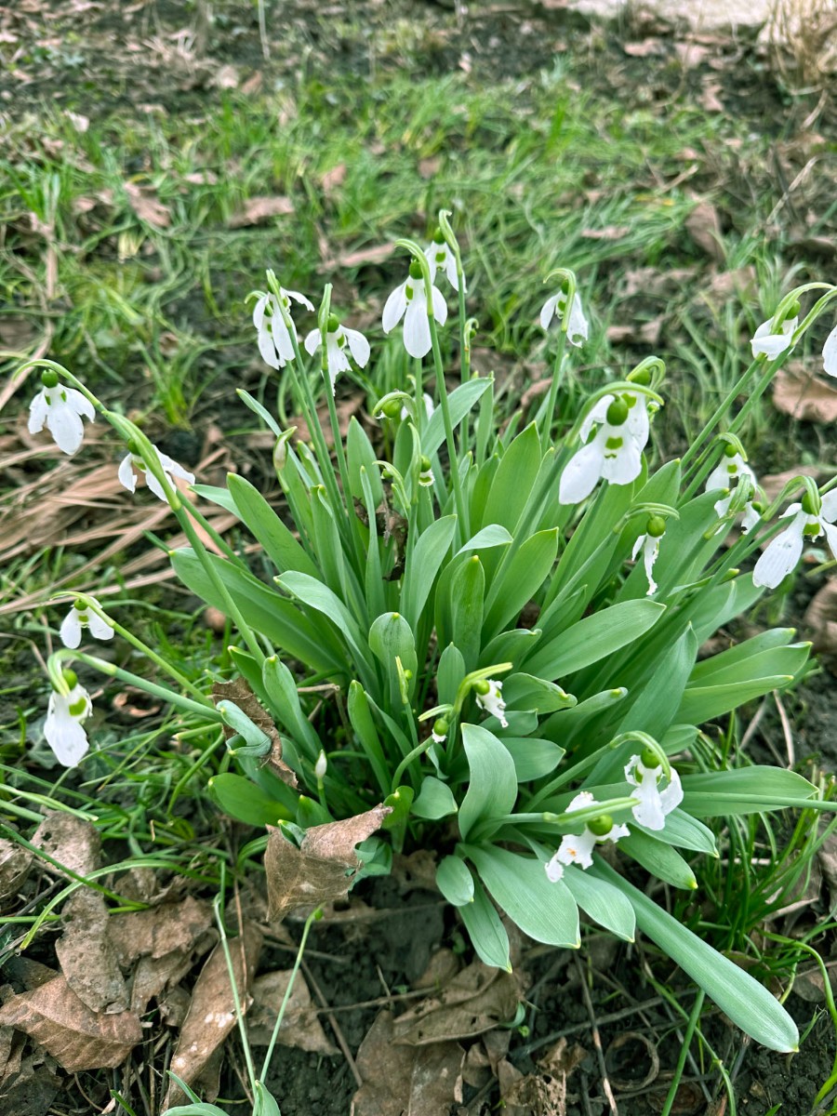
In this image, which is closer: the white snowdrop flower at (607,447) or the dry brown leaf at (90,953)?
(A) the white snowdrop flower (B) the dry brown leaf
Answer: A
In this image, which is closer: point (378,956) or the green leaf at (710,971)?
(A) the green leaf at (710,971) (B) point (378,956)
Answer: A
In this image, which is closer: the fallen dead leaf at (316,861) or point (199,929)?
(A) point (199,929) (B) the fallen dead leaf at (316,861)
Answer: B
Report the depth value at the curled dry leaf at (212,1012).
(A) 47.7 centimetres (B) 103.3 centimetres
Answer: A
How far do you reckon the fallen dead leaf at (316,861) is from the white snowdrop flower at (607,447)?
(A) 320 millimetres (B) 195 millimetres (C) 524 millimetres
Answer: B
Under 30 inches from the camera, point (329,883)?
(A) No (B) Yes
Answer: B
